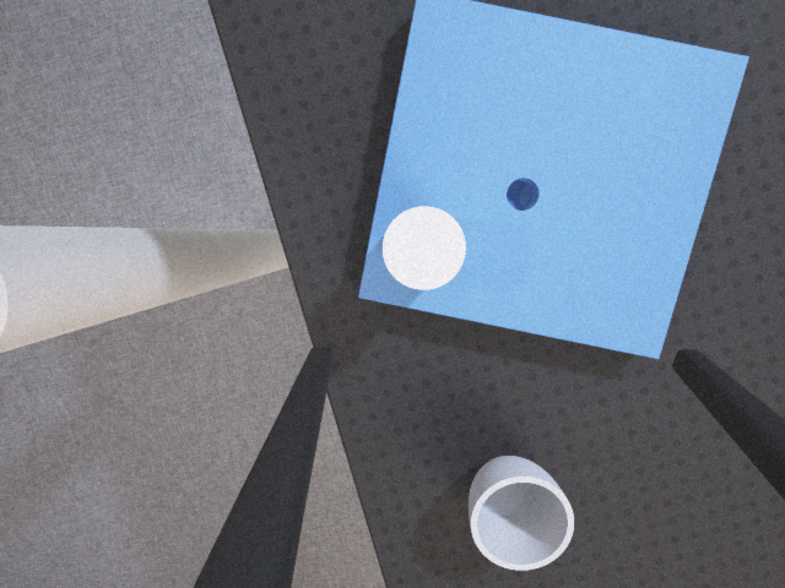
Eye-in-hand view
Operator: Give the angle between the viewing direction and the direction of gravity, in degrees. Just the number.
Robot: 8
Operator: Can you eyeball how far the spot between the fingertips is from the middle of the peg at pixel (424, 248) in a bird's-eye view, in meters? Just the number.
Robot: 0.035
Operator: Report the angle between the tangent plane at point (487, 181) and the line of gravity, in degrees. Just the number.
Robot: 90
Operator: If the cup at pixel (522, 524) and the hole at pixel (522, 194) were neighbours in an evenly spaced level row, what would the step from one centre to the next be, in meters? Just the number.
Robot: 0.191
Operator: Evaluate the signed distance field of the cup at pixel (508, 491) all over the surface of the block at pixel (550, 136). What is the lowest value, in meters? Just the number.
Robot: 0.079
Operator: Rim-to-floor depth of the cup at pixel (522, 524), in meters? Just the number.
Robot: 0.037
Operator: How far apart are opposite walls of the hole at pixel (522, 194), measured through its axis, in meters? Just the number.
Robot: 0.018
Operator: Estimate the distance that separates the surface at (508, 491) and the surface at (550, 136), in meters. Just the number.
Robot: 0.226
